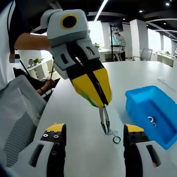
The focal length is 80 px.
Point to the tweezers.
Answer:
(104, 119)

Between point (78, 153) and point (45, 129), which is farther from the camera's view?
point (45, 129)

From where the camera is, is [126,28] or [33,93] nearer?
[33,93]

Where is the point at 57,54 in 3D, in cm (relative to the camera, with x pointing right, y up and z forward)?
(-5.1, 5.5, 11.2)

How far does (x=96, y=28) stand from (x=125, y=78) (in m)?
4.248

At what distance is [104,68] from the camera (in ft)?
0.354

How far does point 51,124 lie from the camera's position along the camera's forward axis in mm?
188

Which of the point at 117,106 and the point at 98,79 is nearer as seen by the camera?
the point at 98,79

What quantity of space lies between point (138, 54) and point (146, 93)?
4.146 m

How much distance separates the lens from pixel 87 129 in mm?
165

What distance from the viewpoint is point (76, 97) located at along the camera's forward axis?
0.286 meters

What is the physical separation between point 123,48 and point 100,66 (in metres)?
2.416

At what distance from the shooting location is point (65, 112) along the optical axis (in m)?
0.225

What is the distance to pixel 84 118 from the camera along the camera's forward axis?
0.647 ft

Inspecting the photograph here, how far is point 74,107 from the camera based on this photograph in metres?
0.240

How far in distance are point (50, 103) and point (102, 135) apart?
224 millimetres

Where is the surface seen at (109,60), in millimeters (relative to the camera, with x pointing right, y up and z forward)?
(746, 1022, 2606)

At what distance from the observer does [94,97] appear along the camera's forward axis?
9.1 cm
